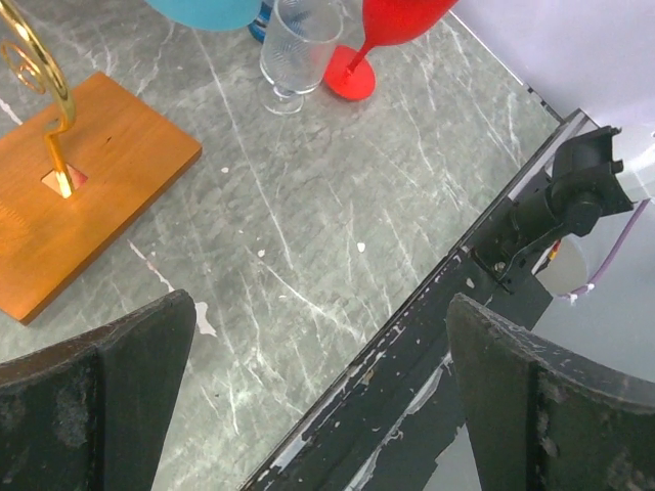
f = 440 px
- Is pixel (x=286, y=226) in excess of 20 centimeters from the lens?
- Yes.
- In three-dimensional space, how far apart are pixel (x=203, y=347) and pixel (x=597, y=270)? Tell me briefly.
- Measured in 3D, the distance from pixel (x=203, y=347) to pixel (x=597, y=270) is 50.1 centimeters.
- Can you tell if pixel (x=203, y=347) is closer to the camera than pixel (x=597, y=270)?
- Yes.
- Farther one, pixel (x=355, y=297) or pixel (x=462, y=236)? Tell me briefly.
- Of pixel (x=355, y=297) and pixel (x=462, y=236), the camera is farther from pixel (x=462, y=236).
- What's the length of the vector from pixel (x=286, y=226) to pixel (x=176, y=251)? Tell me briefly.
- Straight-line distance, pixel (x=286, y=226) to pixel (x=176, y=251): 10.7 centimeters.
